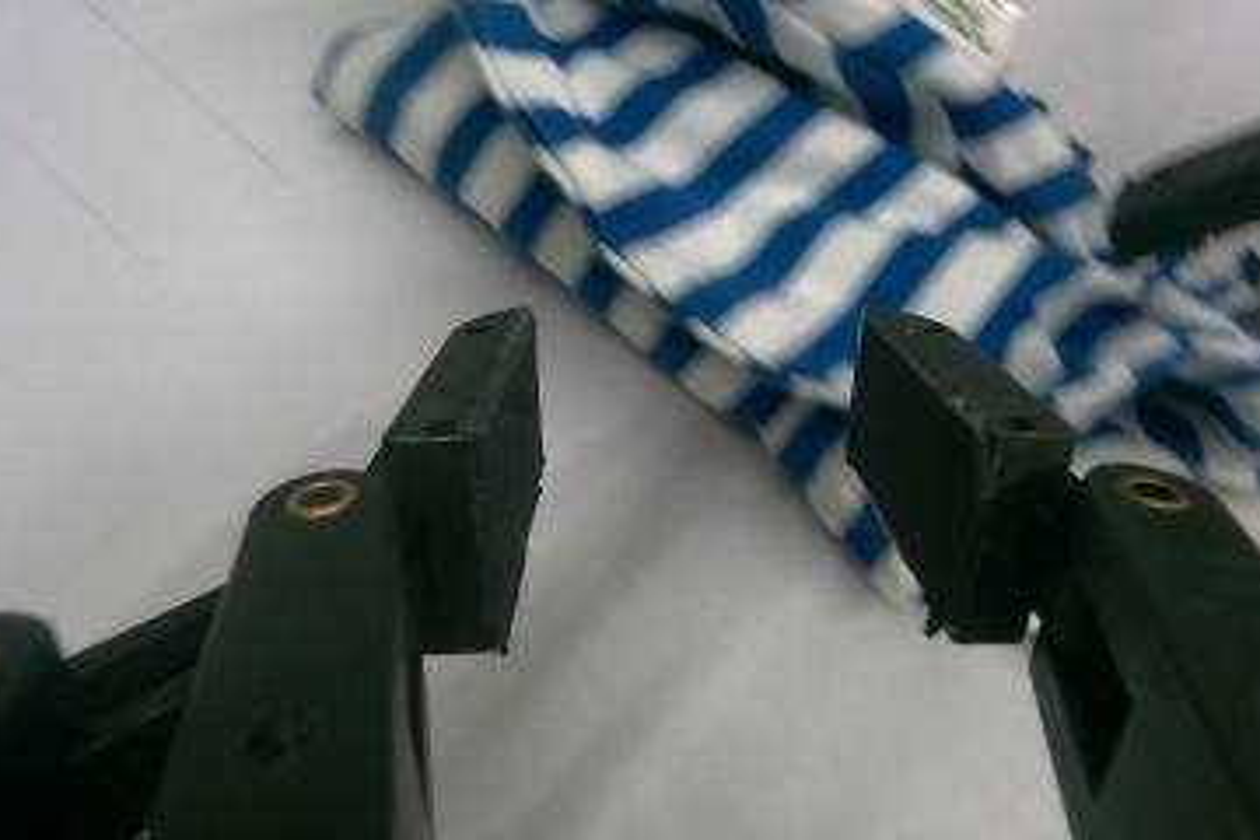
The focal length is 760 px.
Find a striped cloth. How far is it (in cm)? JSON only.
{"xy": [764, 166], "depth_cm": 15.2}
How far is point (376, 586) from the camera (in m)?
0.063
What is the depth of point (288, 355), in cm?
14.1
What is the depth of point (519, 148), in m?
0.148
